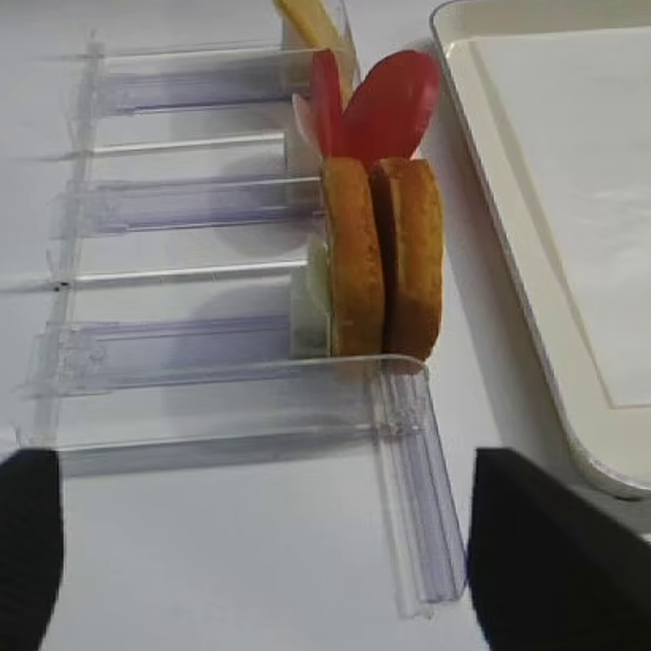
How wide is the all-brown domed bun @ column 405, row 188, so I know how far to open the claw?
2.3 centimeters
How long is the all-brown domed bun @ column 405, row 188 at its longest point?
8.2 centimeters
